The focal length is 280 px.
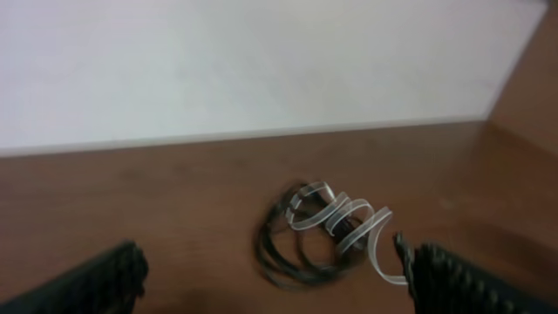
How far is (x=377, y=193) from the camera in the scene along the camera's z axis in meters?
0.54

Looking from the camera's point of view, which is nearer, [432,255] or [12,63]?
[432,255]

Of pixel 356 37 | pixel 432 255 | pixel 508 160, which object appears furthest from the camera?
pixel 508 160

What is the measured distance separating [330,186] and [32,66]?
0.53m

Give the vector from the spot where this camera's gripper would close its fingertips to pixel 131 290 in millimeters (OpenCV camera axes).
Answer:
(-45, 7, -9)

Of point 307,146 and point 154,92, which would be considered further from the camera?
point 307,146

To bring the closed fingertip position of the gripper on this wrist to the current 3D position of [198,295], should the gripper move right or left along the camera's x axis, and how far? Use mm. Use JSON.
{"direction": "left", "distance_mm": 96}

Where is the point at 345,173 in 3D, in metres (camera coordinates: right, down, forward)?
(0.131, 0.032, 0.580)

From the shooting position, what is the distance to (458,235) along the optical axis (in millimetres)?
472

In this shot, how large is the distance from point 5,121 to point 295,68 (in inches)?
20.51

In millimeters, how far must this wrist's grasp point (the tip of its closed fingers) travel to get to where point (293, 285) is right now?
289

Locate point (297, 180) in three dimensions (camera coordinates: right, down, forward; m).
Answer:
(0.031, 0.044, 0.535)

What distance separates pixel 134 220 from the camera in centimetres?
40.5

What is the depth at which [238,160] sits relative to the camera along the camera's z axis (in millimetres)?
566

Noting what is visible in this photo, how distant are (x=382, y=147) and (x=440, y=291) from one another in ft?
2.12

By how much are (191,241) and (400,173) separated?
44.7 cm

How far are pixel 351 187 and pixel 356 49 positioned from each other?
1.040 ft

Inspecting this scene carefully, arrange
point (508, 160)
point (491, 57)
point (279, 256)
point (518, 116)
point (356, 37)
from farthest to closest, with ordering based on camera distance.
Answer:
point (518, 116) → point (491, 57) → point (508, 160) → point (356, 37) → point (279, 256)

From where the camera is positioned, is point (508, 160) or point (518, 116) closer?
point (508, 160)

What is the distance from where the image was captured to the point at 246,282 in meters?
0.35

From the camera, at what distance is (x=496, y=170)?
67.4 centimetres

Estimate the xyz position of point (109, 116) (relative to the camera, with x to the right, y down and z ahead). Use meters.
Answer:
(-0.317, -0.076, 0.518)

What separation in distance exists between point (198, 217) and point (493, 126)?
98.4cm

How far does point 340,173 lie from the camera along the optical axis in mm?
577

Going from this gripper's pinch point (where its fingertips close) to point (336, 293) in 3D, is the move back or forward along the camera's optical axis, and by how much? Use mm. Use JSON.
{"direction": "forward", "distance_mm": 258}

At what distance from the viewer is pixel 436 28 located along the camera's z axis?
68.4cm

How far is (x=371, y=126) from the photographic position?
2.579 ft
